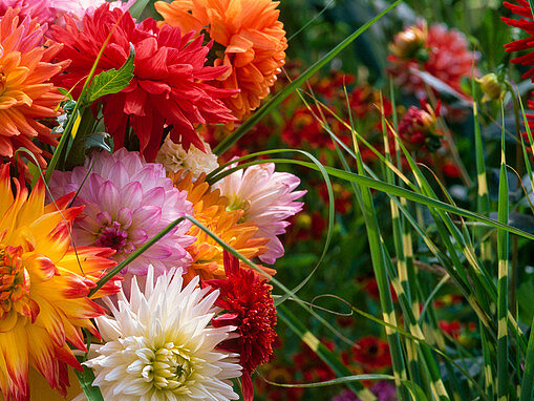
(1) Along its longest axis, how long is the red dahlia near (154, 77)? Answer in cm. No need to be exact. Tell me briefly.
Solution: The overall length of the red dahlia near (154, 77) works out to 11 centimeters.
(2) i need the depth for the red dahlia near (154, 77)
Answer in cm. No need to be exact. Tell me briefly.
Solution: Relative to the camera, the red dahlia near (154, 77) sits at a depth of 93 centimeters.
